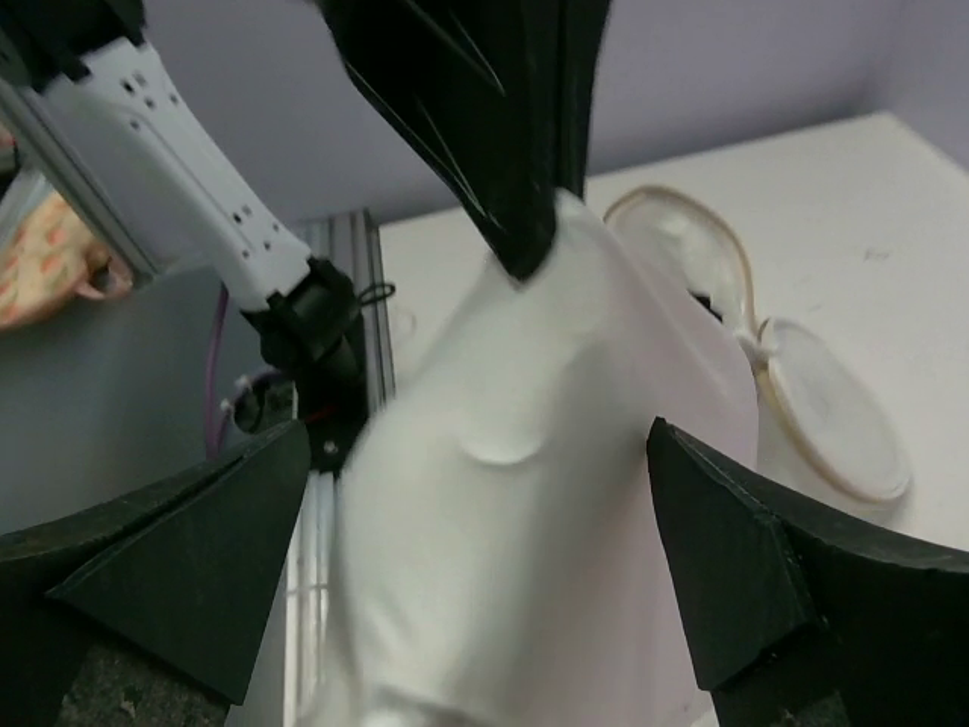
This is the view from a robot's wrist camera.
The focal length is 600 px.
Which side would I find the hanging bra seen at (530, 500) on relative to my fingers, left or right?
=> Right.
